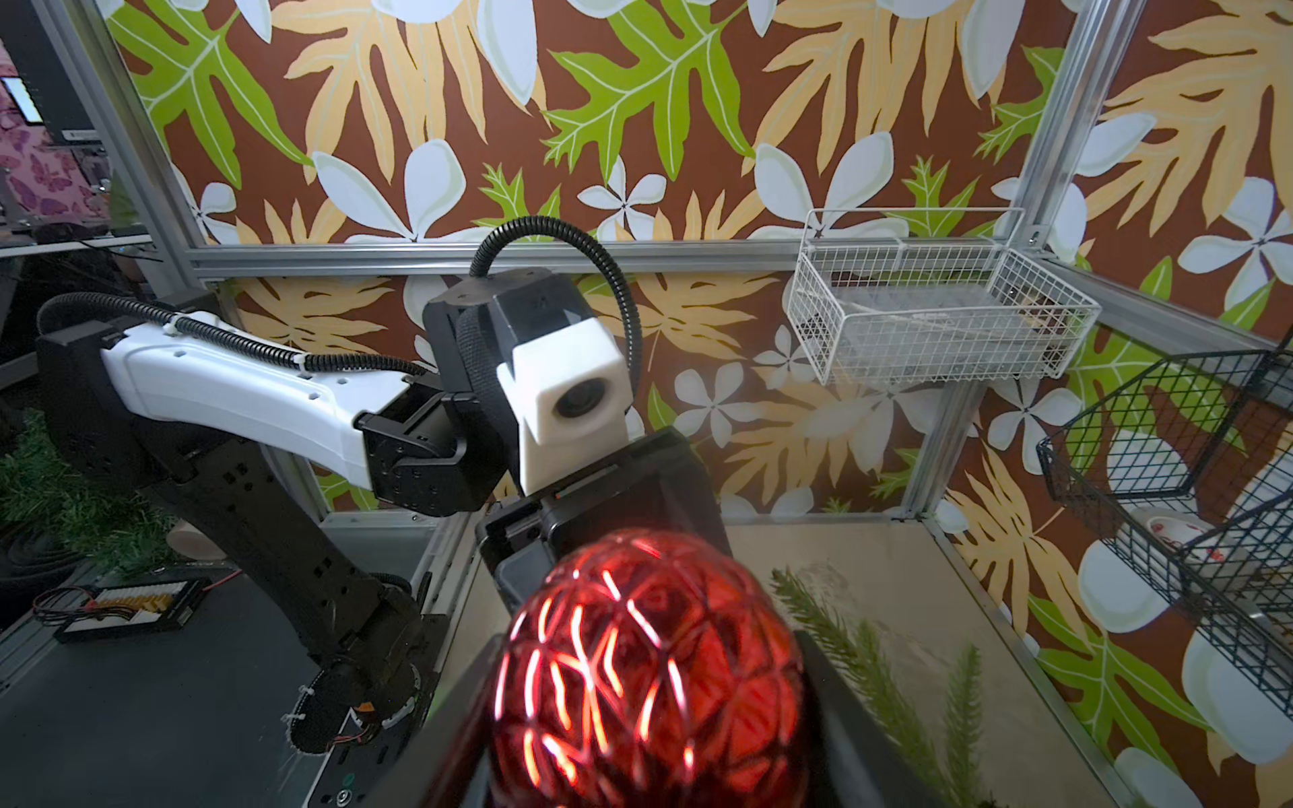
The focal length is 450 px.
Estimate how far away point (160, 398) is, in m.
0.286
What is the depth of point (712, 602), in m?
0.071
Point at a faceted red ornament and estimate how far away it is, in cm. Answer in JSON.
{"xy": [648, 683], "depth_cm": 6.3}
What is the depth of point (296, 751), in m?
0.480
